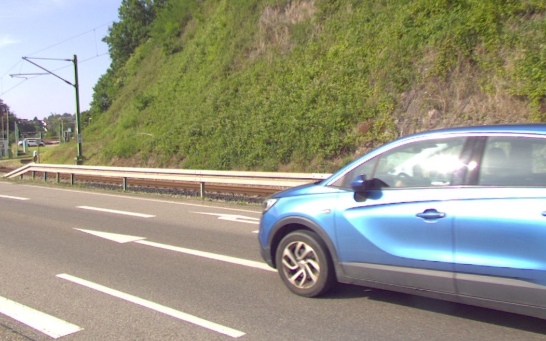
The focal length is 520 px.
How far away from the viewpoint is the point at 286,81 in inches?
927

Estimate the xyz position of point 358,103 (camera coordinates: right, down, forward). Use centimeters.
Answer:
(312, -241, 1924)

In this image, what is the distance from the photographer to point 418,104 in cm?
1682

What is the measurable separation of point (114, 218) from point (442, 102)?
10.7 meters

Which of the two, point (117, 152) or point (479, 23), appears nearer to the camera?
point (479, 23)

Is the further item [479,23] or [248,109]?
[248,109]

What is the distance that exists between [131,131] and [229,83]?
36.1 ft

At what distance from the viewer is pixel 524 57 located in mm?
15294

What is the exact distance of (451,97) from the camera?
1656cm

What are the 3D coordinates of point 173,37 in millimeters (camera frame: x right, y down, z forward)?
(-9378, -12146, 47445)

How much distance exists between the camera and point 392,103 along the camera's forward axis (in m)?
17.8

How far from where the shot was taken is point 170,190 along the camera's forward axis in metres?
18.3

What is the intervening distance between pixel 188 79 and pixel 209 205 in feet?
80.5

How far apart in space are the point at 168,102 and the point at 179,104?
1.82m

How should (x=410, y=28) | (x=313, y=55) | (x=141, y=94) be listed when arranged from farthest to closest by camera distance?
(x=141, y=94) → (x=313, y=55) → (x=410, y=28)

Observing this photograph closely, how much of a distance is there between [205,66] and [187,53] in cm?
827

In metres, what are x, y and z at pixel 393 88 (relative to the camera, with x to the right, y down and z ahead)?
(4.12, -2.76, 18.15)

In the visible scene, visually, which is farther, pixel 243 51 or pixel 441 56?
pixel 243 51

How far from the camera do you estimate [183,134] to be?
85.9 ft

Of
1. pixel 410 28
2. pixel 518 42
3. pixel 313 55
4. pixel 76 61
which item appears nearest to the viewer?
pixel 518 42

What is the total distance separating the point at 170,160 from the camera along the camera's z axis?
25.9 metres

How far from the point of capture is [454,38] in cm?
1681

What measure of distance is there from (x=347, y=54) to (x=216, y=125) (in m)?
6.94
